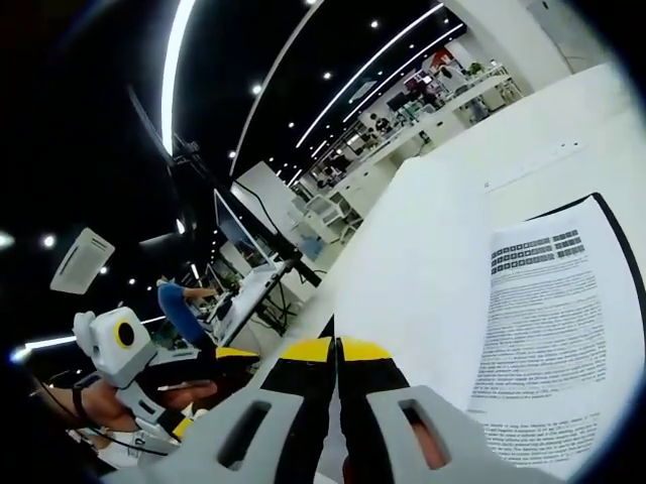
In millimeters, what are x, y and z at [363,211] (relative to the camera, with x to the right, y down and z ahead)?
(451, -492, 2873)

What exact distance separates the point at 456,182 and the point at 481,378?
1.492ft

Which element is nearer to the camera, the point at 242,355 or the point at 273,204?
the point at 242,355

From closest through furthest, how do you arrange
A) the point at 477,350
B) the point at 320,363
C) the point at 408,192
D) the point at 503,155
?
1. the point at 320,363
2. the point at 477,350
3. the point at 503,155
4. the point at 408,192

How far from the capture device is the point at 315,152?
17.981 ft

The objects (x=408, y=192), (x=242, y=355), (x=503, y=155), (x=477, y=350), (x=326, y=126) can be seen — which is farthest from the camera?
(x=326, y=126)

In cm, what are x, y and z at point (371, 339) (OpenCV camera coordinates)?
(5.7, 12.9, 27.6)

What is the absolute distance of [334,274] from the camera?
0.590 metres

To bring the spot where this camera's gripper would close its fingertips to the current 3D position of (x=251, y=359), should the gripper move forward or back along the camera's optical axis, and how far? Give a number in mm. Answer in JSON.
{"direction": "forward", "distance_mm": 69}

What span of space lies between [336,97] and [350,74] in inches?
28.22

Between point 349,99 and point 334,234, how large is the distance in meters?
4.072

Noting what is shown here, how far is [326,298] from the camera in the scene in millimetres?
502

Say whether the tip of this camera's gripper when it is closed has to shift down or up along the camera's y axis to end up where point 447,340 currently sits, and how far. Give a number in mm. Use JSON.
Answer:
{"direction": "down", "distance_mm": 33}

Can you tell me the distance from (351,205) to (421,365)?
2.861 m

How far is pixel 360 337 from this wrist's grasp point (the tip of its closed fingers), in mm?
190

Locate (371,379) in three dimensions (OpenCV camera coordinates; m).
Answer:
(0.015, 0.049, 0.068)

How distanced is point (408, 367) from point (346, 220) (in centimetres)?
331.6

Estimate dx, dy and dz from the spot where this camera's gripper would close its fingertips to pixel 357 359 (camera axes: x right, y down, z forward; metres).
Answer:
(0.008, -0.014, -0.043)

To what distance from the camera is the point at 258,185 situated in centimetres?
451.8

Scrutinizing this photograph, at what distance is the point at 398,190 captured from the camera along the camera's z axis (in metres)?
0.768

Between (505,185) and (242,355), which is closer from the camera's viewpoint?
(242,355)

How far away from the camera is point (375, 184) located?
99.60 inches

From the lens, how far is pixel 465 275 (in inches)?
8.78

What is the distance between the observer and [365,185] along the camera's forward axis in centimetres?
260.9

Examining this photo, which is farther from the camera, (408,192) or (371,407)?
(408,192)

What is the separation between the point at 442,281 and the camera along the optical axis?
0.825ft

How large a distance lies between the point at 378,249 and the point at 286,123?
15.921ft
